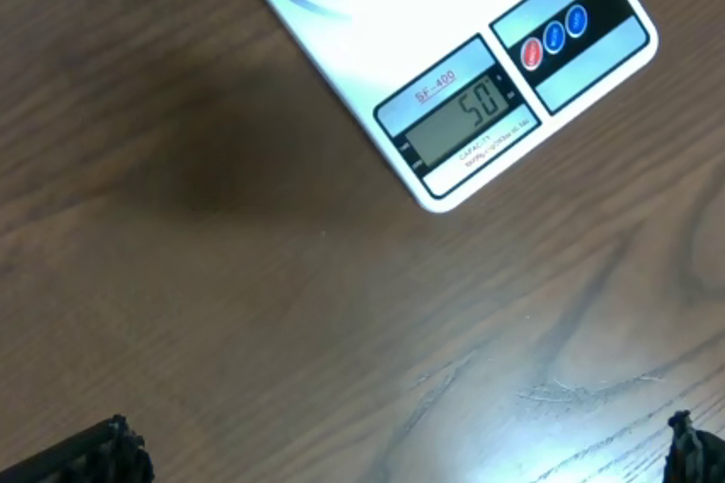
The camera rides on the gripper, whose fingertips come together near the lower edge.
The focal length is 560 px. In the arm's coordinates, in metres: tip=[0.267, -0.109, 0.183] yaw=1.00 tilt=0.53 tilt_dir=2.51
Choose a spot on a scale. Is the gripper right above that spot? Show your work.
Scale: pixel (468, 50)
Where the gripper would land: (394, 360)
Offset right in the picture ≈ 0.035 m
Offset up in the picture ≈ 0.153 m
Picture right, in the arm's axes = (cos(yaw), sin(yaw)) = (cos(1.00), sin(1.00)) = (0.540, 0.841)
Picture up, in the arm's axes = (-sin(yaw), cos(yaw)) = (-0.841, 0.540)
Move = offset right · picture right + offset up · picture up = 0.035 · (0.540, 0.841) + 0.153 · (-0.841, 0.540) = (-0.110, 0.112) m
New position = tip + move = (0.267, -0.109) + (-0.110, 0.112) = (0.157, 0.003) m
Distance to move = √((-0.110)² + 0.112²) = 0.157 m
Lined up (within 0.02 m)? 0.157 ≥ 0.02, so no
